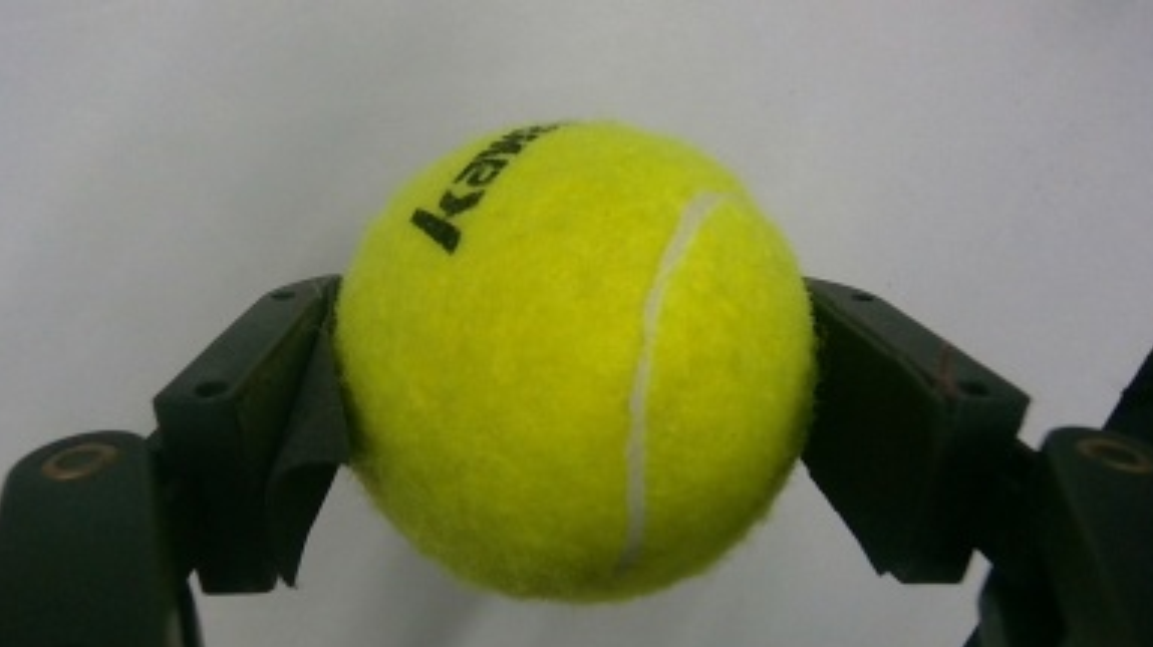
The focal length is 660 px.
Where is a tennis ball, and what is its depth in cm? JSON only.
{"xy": [576, 341], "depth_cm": 6.5}
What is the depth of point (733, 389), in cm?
7.0
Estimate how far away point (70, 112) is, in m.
0.150
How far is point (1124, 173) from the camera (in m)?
0.172
